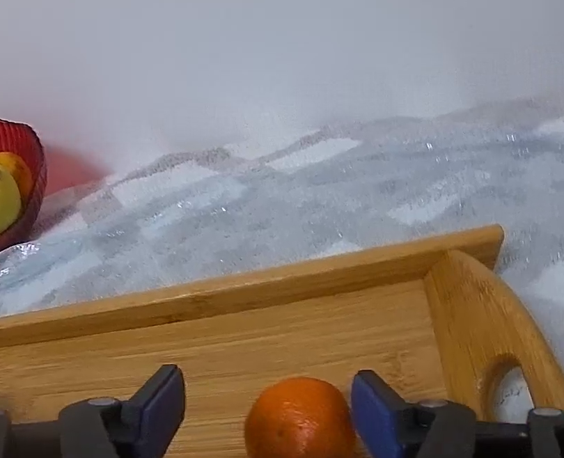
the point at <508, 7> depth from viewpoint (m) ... 0.465
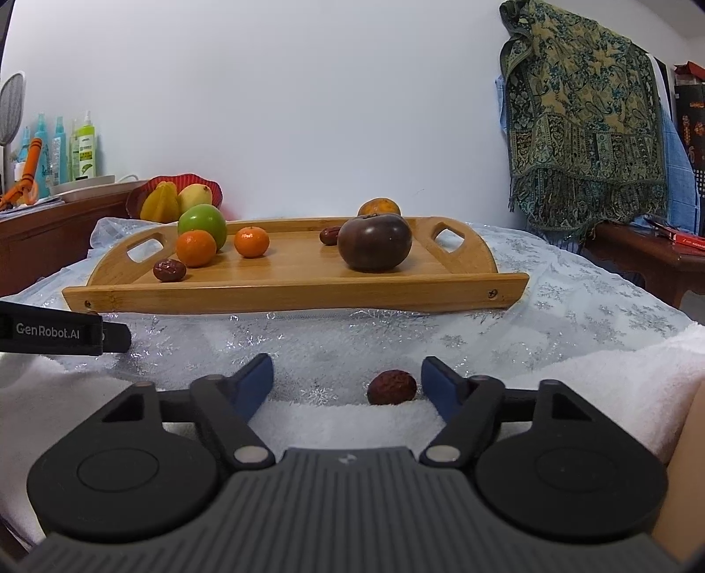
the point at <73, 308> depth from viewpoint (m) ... 0.204
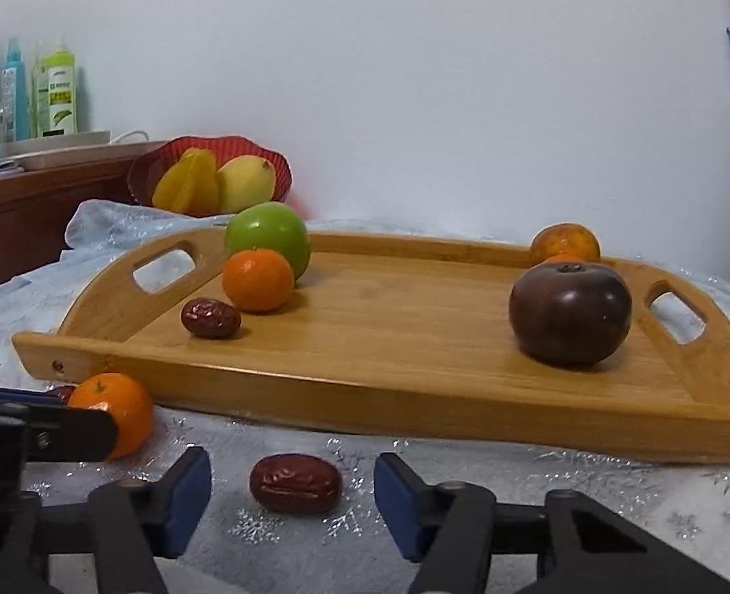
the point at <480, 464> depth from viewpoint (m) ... 0.177
